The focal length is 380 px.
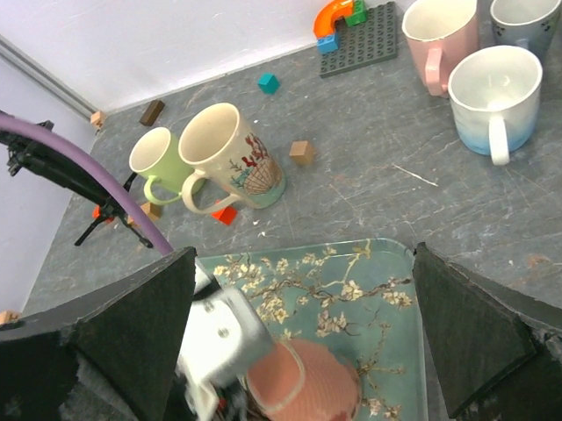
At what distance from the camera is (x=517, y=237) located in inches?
14.66

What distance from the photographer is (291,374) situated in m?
0.292

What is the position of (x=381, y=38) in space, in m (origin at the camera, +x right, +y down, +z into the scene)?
(0.162, -0.277, 0.597)

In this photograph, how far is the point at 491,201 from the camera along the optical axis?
40.2 cm

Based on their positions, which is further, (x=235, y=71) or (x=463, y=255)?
(x=235, y=71)

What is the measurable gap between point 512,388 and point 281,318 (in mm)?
397

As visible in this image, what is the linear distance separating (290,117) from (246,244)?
0.746 ft

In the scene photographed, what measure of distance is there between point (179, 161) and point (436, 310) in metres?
0.531

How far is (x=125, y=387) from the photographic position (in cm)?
9.4

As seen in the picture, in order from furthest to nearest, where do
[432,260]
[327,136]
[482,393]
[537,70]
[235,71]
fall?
[235,71]
[327,136]
[537,70]
[432,260]
[482,393]

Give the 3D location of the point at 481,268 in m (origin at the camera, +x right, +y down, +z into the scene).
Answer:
(0.207, 0.060, 0.376)

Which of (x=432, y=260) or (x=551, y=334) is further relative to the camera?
(x=432, y=260)

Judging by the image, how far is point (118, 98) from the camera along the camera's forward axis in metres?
0.944

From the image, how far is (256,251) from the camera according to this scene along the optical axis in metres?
0.532

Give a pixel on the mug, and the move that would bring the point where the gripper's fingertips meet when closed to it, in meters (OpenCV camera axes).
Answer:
[312,381], offset (0.015, 0.116, 0.144)

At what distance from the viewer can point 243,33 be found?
72.5 cm

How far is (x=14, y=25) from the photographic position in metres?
0.796

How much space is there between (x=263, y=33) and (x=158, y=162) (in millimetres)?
335
